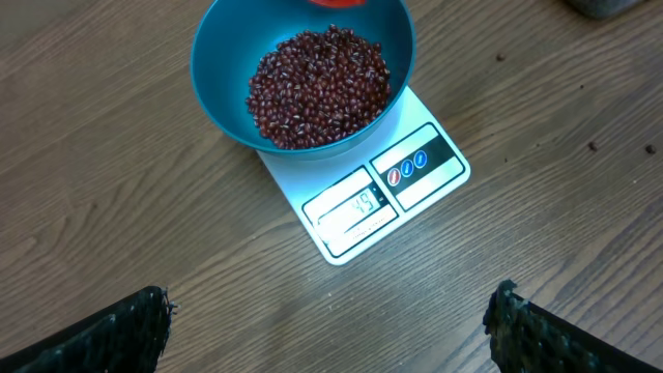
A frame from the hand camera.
Pointing the fingers straight at the blue bowl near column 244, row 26 calls for a shift of 77 mm to the left and 70 mm up.
Measured sideways from the fingers, the position of the scale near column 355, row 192 is 21 mm to the right.
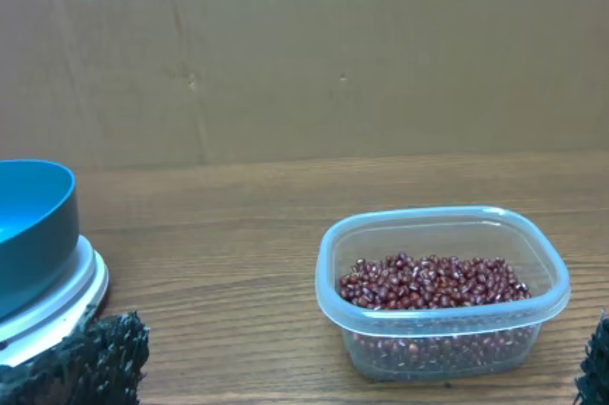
Pointing the fingers straight at the scale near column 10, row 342 calls for a shift of 244 mm to the left and 159 mm down.
Measured sideways from the fingers, the position of the blue bowl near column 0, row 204 is 316 mm to the left.
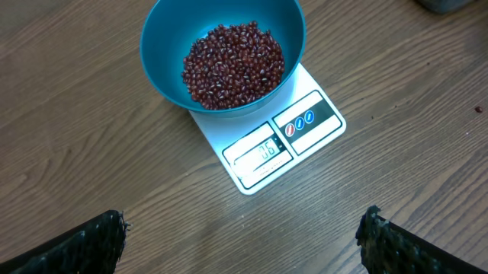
Pointing the fingers straight at the bowl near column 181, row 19 calls for a shift of 75 mm to the left and 70 mm up.
Measured sideways from the fingers, the position of the scale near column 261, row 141 is 21 mm to the right.
